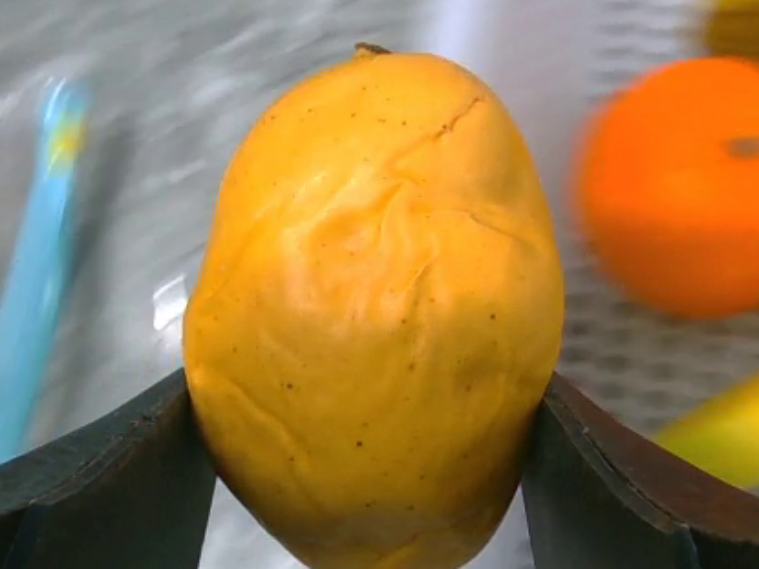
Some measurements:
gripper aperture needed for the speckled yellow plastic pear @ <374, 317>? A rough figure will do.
Somewhere near 6 cm.
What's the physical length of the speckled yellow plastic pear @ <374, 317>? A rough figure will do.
Probably 9 cm.
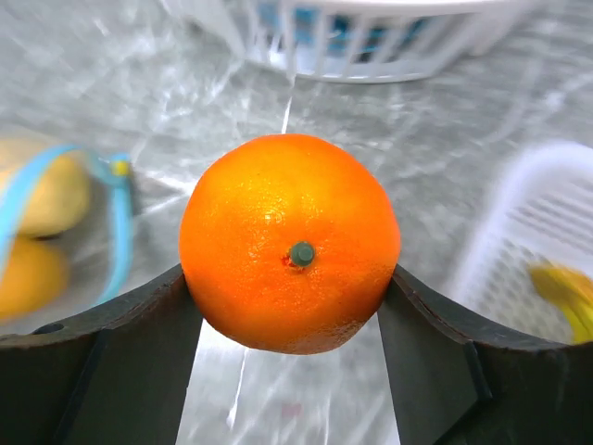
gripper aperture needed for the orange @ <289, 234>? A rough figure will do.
Somewhere near 7 cm.
